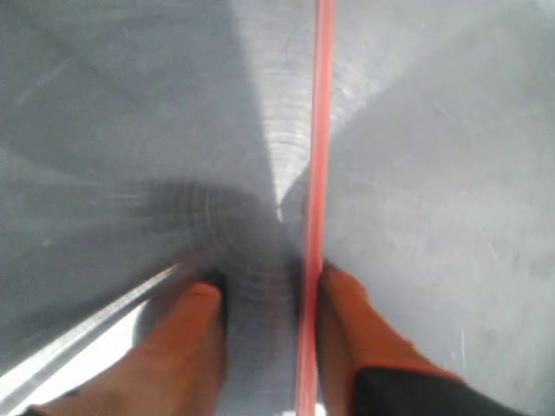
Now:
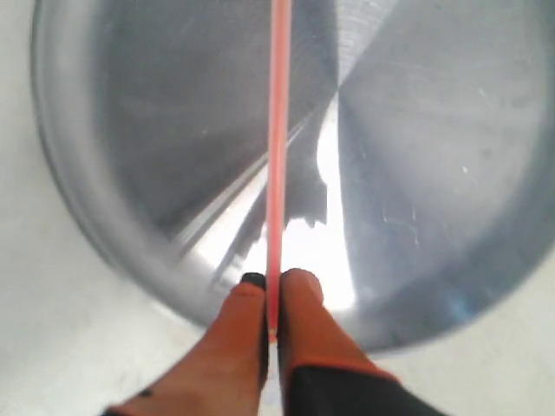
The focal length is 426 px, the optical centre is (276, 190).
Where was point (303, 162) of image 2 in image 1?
hidden
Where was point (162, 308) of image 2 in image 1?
out of view
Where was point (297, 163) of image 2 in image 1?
hidden
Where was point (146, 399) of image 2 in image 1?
on the gripper
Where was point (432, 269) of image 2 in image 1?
out of view
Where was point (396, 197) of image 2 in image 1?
hidden
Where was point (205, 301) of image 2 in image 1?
out of view
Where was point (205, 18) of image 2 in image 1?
[81, 47]
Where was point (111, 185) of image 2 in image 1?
out of view
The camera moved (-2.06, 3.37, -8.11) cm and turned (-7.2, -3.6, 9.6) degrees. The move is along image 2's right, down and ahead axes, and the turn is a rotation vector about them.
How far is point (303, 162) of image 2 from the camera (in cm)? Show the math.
In image 1: hidden, so can't triangulate
Depth by eye ~ 20.9 cm
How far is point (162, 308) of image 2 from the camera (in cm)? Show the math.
In image 1: out of view, so can't triangulate
Depth by eye ~ 21.0 cm
